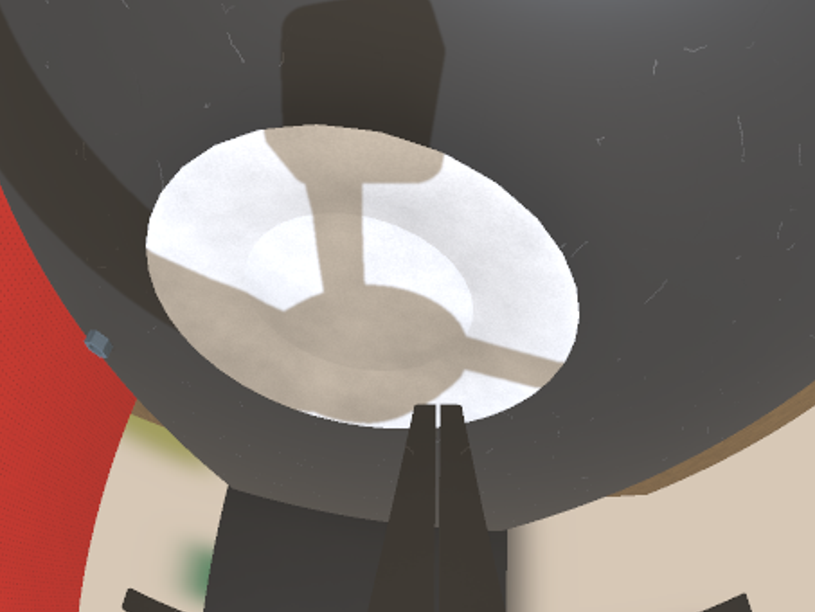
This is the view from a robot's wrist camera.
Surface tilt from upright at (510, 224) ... 66°
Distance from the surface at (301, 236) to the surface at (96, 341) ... 20.9 centimetres
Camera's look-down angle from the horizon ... 40°
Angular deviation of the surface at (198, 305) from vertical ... 65°
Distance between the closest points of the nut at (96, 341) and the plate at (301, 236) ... 12.7 centimetres
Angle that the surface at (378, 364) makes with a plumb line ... 87°
